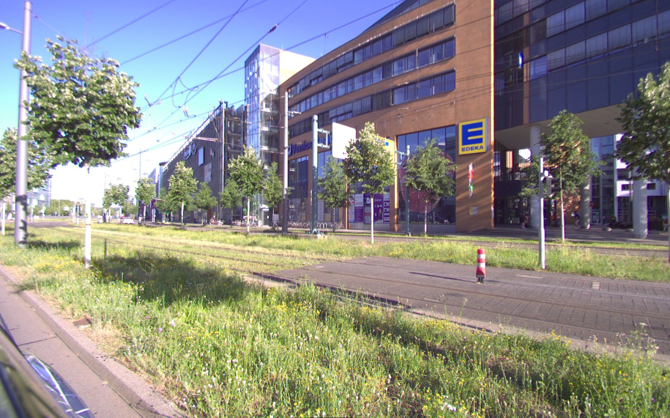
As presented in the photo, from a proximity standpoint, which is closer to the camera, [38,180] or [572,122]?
[38,180]

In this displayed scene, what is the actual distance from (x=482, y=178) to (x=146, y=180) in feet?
120

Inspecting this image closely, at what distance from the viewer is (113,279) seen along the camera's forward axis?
24.2ft

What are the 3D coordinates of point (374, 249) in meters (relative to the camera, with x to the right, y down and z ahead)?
(2.08, 1.91, 16.16)

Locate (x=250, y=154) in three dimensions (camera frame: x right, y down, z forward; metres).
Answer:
(-5.83, -3.79, 25.47)

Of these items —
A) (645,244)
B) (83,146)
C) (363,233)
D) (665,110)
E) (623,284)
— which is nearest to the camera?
(83,146)

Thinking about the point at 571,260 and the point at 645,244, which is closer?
the point at 571,260

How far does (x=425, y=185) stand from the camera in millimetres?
27511

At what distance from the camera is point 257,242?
21.5 metres

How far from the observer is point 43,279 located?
6.86 metres

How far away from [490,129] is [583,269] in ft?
78.6

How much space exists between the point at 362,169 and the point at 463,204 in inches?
757

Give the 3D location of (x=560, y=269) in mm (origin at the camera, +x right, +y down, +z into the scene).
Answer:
(6965, 1824, 10519)

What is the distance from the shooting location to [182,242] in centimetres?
2251

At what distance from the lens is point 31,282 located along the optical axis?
668cm

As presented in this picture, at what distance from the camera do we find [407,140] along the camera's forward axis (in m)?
40.2

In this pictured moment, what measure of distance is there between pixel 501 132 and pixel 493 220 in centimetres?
938

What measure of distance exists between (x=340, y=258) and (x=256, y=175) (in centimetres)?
1328

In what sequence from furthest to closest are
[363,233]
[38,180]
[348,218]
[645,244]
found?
[348,218]
[363,233]
[645,244]
[38,180]

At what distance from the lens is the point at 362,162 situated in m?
17.9

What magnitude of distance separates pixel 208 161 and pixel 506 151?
2375 inches

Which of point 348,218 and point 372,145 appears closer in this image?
point 372,145

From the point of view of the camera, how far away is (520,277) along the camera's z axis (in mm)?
9504
